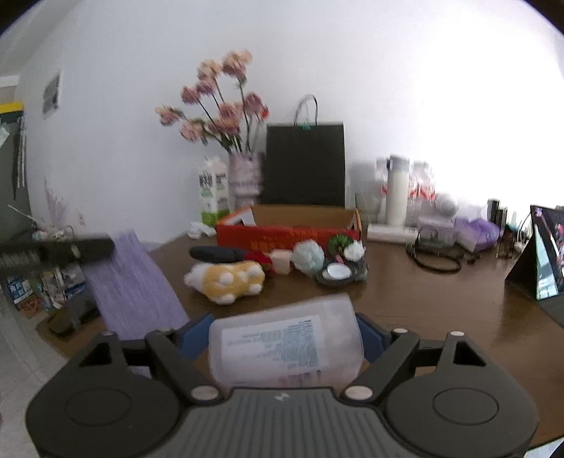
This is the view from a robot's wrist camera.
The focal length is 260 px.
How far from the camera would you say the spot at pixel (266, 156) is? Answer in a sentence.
The spot at pixel (266, 156) sits 30.9 in from the camera.

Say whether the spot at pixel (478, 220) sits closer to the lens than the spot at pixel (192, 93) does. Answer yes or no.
Yes.

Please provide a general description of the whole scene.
A wooden table in a room with white walls holds a varied assortment of objects, including an open box. A black gripper is visible in the foreground, with a pale rounded object in front of it. Tall dark panels and patterned surfaces are visible around the room.

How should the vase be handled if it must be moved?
Keep it upright and grip it gently.

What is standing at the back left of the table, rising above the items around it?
Pink flowers in a vase

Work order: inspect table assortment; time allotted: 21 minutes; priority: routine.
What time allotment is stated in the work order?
21 minutes

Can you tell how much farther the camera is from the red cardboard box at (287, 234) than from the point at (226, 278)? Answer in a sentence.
The red cardboard box at (287, 234) is more remote from the camera than the point at (226, 278) by 6.9 in.

